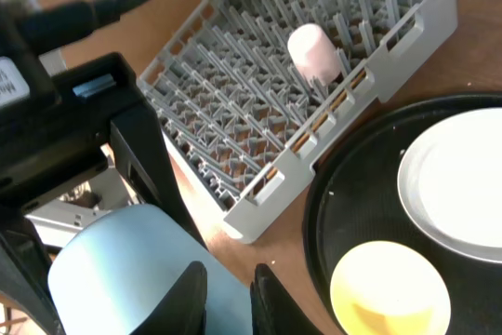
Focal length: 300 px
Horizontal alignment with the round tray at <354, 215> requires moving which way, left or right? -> Right
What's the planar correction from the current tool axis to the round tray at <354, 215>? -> Right 18.2 cm, down 17.2 cm
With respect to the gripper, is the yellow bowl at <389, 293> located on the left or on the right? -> Right
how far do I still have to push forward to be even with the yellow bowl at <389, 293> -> ~20.0 cm
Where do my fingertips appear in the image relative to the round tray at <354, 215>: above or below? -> Below
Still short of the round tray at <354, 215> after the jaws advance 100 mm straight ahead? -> Yep
